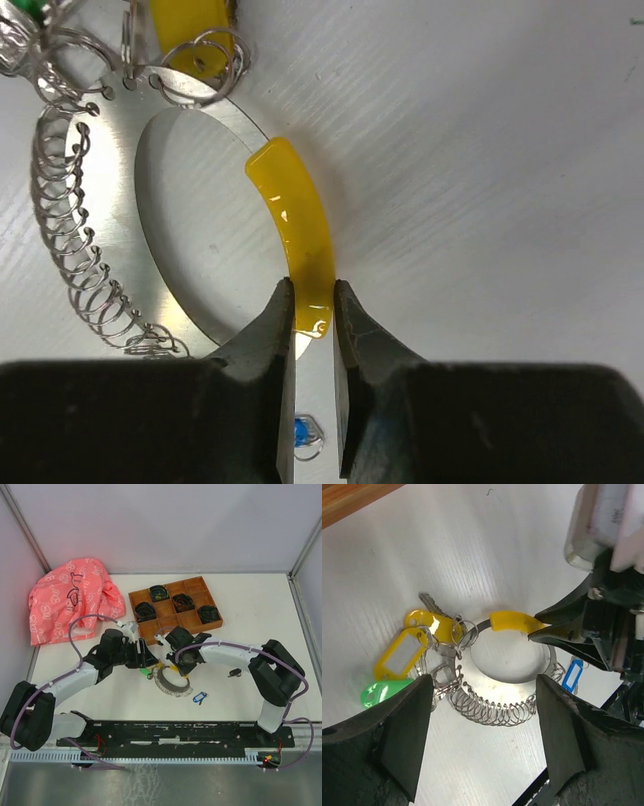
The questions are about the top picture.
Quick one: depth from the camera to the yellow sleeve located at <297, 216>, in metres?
It's about 0.132 metres away.

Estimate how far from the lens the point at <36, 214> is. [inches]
Somewhere near 5.9 inches.

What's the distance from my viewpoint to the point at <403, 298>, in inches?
I'd say 6.6 inches.

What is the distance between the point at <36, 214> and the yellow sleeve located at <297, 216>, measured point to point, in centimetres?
I get 10.4 centimetres.

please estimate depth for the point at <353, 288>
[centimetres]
The camera is 16.6 centimetres from the point at <353, 288>.

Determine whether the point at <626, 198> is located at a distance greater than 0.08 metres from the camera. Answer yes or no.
Yes.

